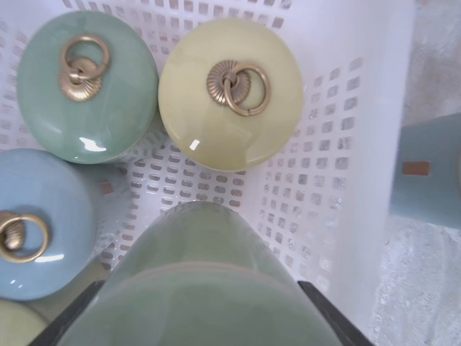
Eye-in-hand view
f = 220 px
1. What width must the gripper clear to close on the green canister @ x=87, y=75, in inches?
3 in
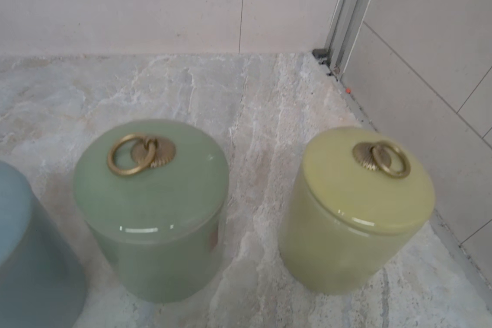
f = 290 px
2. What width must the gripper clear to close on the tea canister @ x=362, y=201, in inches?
3 in
